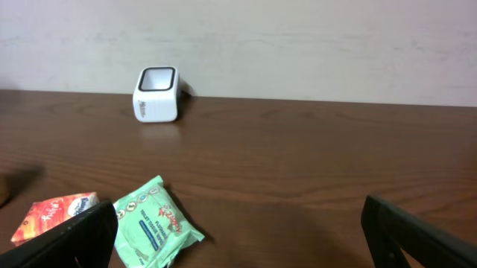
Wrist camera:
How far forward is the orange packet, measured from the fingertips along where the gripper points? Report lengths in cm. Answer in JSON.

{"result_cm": 13.6}

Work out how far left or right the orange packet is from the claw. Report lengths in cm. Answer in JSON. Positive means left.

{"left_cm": 21.1}

